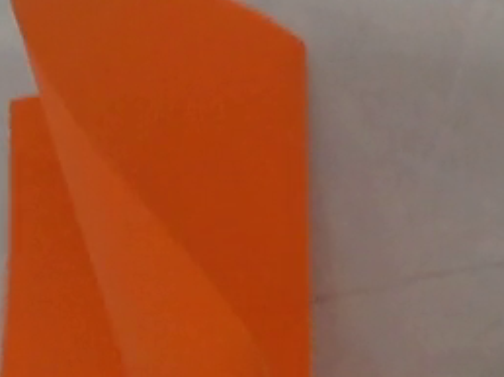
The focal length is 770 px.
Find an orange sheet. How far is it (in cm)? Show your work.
Position in the image: (106, 350)
Endpoints: (11, 243), (308, 262)
Apparent span = sqrt((308 - 11)**2 + (262 - 243)**2) = 298 px
Real span ~ 9.4 cm
Distance from the camera = focal length * real span / apparent span = 770 * 9.4 / 298 = 24.3 cm
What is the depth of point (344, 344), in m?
0.212
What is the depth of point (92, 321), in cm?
22.6
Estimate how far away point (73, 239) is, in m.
0.234
